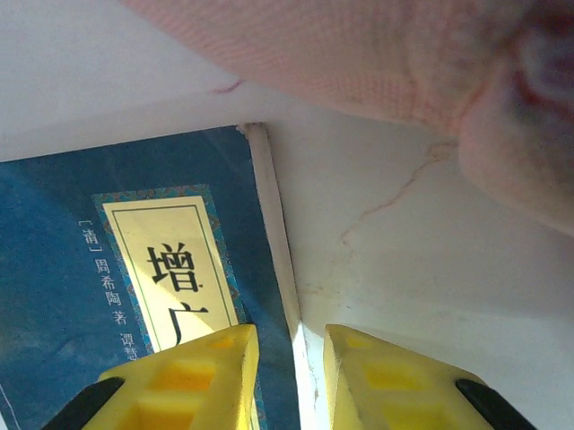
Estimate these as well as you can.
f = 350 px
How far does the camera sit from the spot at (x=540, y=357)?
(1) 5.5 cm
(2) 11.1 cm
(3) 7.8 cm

3

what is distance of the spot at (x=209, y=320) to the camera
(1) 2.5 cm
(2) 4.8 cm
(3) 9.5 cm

3

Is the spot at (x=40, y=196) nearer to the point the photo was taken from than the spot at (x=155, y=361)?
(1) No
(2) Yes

1

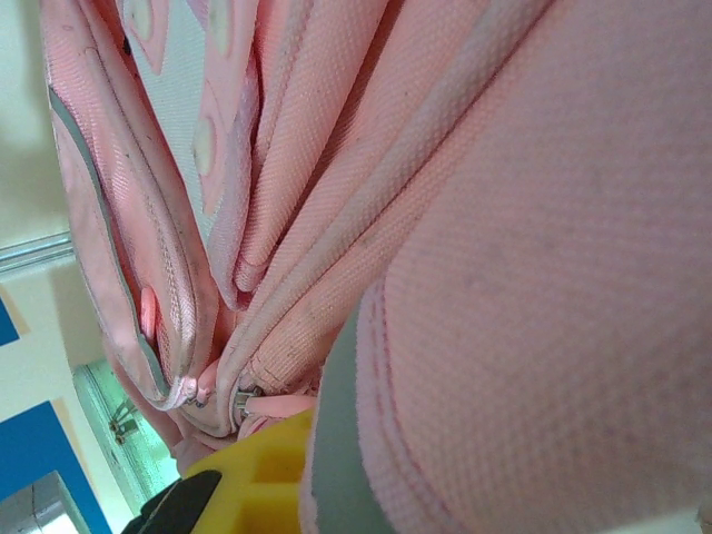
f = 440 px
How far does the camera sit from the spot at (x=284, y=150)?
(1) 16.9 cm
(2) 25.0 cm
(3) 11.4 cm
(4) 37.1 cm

3

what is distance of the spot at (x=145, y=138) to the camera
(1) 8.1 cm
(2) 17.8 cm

2

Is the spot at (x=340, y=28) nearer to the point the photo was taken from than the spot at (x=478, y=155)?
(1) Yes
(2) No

2

